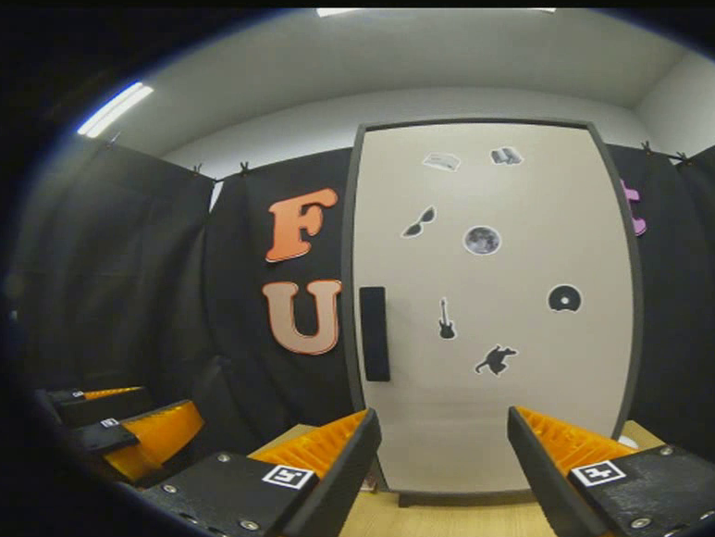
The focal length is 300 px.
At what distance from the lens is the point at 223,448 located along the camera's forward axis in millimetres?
898

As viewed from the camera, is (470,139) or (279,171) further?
(279,171)

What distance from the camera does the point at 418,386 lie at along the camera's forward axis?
1.029ft

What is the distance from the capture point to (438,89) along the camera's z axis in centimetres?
134.8

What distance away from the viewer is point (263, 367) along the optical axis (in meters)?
0.917

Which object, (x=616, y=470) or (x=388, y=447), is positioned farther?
(x=388, y=447)

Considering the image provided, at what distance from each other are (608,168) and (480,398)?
389mm

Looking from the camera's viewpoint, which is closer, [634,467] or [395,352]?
[634,467]

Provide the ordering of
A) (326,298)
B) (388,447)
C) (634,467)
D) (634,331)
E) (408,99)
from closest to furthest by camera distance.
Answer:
1. (634,467)
2. (634,331)
3. (388,447)
4. (326,298)
5. (408,99)

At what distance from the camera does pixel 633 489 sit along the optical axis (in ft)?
0.094

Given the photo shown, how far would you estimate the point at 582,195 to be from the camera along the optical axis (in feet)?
0.926

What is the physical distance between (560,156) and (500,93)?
4.656 feet

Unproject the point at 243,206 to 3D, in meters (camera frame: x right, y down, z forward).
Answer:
(-0.457, -0.278, 1.079)

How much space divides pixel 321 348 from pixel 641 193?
3.846 ft

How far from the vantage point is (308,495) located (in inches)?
2.53

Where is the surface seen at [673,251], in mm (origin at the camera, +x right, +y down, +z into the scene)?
(894, -99, 483)

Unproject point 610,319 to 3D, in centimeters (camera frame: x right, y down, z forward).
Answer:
(29.0, 6.3, 24.5)

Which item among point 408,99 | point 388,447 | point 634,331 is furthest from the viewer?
point 408,99

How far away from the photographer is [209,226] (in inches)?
42.36

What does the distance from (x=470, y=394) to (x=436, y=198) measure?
0.273 m

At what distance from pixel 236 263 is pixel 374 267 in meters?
0.795

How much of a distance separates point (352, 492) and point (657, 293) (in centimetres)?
90.6

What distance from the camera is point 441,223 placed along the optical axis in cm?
33.8
